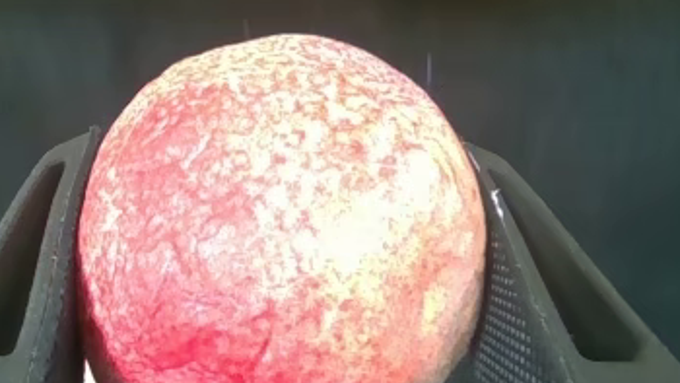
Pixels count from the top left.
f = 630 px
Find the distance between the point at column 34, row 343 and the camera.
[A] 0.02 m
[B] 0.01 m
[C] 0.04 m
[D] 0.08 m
D

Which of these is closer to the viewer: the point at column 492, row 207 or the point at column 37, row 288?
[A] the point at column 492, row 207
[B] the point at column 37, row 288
B

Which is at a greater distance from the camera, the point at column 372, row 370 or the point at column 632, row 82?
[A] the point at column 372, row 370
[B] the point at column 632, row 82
B

